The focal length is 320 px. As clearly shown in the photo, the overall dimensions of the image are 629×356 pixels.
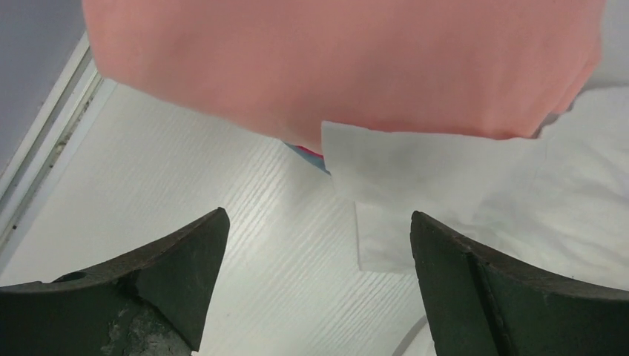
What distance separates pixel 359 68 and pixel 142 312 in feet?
0.433

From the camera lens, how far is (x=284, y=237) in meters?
0.263

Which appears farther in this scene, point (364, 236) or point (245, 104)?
point (364, 236)

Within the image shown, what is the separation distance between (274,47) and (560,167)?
235 mm

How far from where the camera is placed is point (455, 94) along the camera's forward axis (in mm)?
152

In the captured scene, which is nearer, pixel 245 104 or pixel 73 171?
pixel 245 104

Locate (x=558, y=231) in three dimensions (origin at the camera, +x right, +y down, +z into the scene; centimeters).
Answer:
(19.0, 4.0, 25.2)

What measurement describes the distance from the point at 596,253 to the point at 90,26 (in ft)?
1.231

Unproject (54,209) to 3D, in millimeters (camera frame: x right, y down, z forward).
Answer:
(-225, 24, 267)

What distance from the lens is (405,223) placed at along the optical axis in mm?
257

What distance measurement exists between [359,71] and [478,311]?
0.377 ft

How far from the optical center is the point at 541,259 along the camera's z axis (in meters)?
0.256

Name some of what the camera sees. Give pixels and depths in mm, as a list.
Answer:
- folded salmon-pink t-shirt (340, 60): 155 mm

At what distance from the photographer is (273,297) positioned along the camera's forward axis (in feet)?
0.883

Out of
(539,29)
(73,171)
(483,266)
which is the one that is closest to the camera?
(483,266)

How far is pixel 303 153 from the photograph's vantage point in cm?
24.6

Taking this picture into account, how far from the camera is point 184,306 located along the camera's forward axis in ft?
0.336

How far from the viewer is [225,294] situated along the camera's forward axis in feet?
0.887
